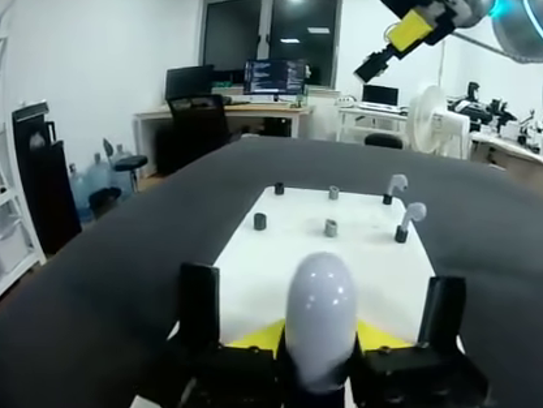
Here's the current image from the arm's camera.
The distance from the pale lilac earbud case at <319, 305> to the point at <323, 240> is fourteen centimetres.
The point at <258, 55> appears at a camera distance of two hundred seventy-four centimetres.
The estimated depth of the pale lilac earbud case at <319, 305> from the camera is eight centimetres.
